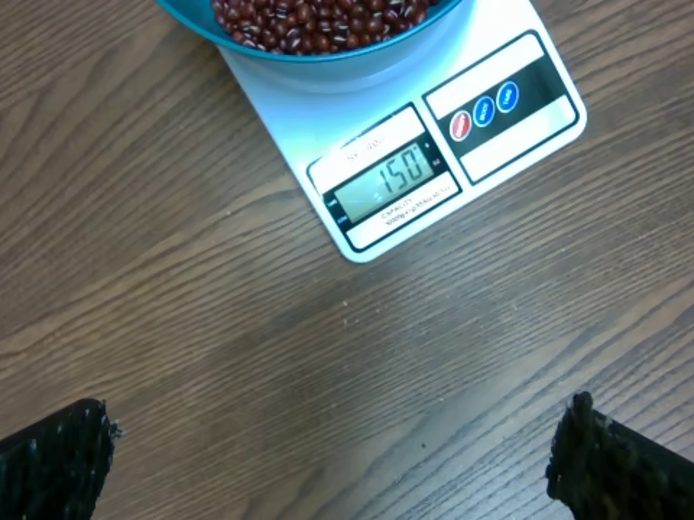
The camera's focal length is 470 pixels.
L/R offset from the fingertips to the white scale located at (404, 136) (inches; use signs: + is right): 1.4
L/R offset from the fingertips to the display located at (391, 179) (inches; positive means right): 1.1
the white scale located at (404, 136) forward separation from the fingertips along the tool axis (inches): 7.3
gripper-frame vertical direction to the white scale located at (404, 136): up
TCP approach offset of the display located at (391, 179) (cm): 17.9
